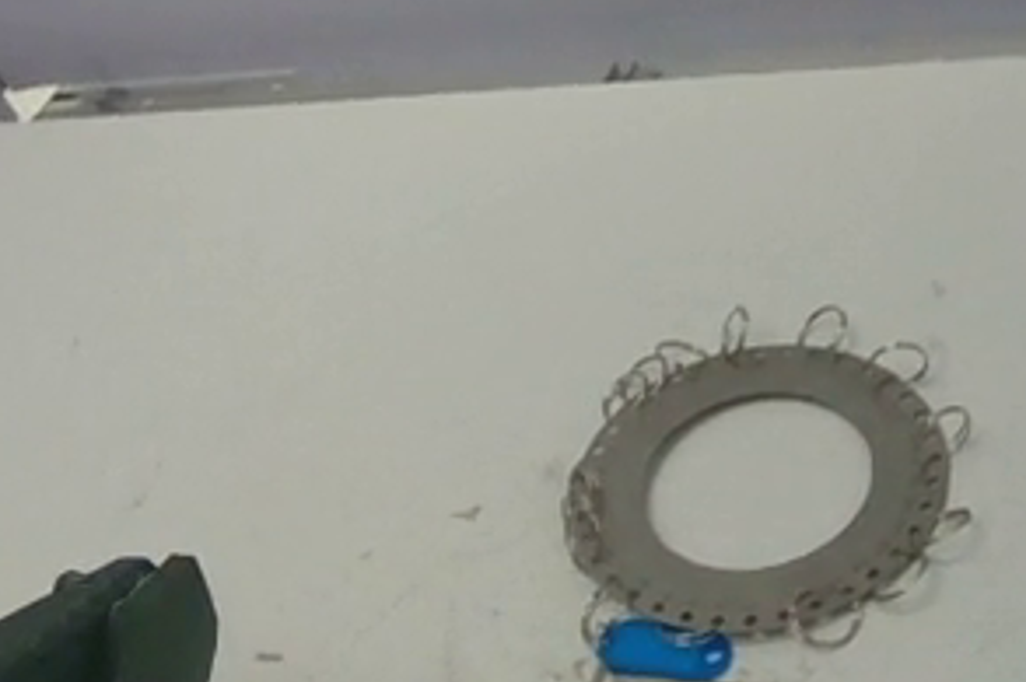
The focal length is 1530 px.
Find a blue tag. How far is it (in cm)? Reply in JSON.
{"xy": [646, 648], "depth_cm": 52.5}
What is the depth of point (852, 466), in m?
0.561
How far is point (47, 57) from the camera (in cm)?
95.8
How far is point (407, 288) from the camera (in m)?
0.711
